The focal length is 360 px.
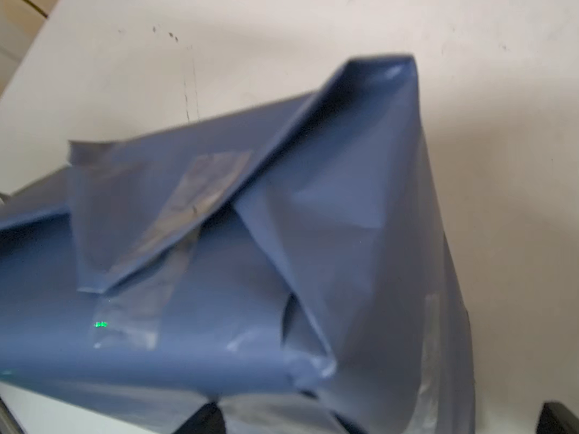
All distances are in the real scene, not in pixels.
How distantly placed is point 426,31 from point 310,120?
190mm

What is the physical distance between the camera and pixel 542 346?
146 mm

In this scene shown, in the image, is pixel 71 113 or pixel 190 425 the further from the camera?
pixel 71 113

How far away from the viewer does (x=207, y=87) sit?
33.7 centimetres

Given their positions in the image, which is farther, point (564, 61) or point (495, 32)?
point (495, 32)

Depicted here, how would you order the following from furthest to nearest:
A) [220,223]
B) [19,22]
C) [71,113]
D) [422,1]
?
[19,22], [71,113], [422,1], [220,223]

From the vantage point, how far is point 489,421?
0.151 metres

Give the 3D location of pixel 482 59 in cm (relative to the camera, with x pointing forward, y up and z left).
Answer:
(20.0, 9.1, -11.7)

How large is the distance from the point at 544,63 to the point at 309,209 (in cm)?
19.1

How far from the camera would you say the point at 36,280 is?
0.388 ft

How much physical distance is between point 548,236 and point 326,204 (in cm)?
14.6

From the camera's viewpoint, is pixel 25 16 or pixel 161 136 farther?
pixel 25 16

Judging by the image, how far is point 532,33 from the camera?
0.186 metres

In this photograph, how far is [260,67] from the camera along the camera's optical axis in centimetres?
30.8

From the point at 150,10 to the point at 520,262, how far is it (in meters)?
0.429

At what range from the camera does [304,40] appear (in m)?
0.289

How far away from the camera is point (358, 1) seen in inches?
10.63

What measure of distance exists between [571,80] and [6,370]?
253 mm

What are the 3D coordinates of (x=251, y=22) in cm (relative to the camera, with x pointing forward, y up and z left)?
(33.0, 15.8, 2.8)

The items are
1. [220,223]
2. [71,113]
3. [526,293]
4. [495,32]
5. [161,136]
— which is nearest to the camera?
[220,223]

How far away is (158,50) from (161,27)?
2.8cm

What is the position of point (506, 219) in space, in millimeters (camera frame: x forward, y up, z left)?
(169, -1, -114)

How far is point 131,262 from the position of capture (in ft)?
0.302
